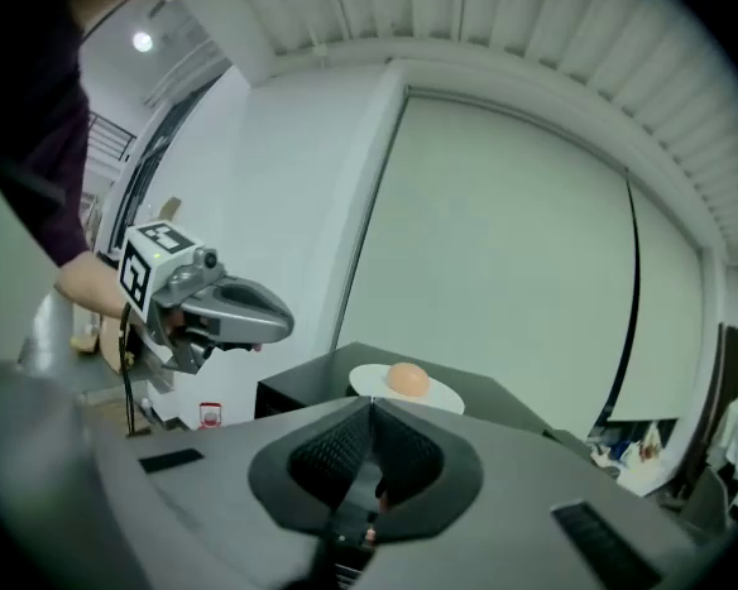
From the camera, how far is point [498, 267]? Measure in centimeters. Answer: 75.8 centimeters
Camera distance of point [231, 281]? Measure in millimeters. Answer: 197 millimeters
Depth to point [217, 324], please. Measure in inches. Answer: 5.6 inches
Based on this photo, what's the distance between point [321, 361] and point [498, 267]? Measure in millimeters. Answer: 835 millimeters
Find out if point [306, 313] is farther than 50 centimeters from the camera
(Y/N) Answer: Y
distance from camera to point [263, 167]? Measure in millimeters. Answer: 814 millimeters
